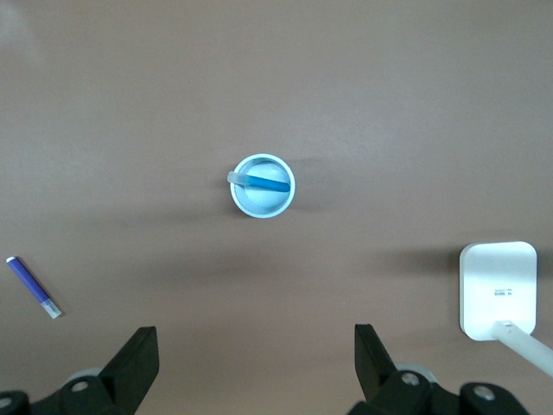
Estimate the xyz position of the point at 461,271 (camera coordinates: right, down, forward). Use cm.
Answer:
(31.0, 10.6, 56.1)

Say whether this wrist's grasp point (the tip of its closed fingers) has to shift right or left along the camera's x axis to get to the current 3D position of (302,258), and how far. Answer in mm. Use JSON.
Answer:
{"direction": "right", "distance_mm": 52}

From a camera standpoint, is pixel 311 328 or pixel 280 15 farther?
pixel 311 328

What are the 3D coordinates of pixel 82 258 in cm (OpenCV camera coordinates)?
(-34.6, 8.7, 58.5)

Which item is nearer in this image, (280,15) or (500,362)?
(280,15)

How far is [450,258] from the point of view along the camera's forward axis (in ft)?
1.859

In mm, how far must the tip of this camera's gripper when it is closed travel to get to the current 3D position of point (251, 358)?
485

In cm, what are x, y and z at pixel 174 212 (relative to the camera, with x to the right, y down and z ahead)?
(-17.9, 0.6, 57.2)

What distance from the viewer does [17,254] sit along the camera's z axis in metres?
0.587

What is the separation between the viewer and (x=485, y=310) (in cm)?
55.9

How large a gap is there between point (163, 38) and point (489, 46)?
0.520m

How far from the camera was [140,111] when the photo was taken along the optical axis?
55.3cm

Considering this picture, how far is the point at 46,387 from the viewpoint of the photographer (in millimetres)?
619

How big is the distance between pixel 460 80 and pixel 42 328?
2.757 ft

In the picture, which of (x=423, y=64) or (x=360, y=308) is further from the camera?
(x=360, y=308)

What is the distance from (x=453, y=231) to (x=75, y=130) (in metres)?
0.659

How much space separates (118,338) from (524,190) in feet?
2.454

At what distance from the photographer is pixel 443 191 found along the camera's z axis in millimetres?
554

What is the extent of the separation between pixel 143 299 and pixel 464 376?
0.589 metres

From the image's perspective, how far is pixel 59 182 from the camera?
0.570m

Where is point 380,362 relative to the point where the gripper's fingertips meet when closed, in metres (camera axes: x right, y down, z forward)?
(0.046, -0.006, -0.049)

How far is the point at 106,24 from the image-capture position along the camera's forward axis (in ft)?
1.762

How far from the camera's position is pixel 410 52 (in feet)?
1.736

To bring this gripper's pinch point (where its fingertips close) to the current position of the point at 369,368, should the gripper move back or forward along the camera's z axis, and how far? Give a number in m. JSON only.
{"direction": "back", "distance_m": 0.042}

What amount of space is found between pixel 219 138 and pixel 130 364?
47.0cm
